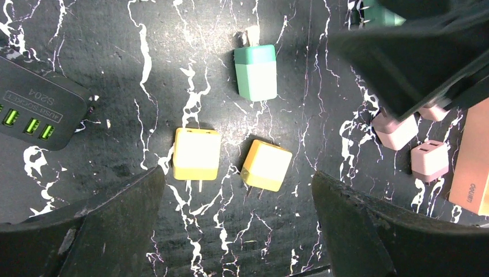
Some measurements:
If the black socket block at 35,116 were knocked straight sideways toward the farther of the photo's left and right edges, which edge would it head for, right or left? Right.
Suppose the frame were flipped horizontally; would the green plug then be leftward of the black socket block at 35,116? Yes.
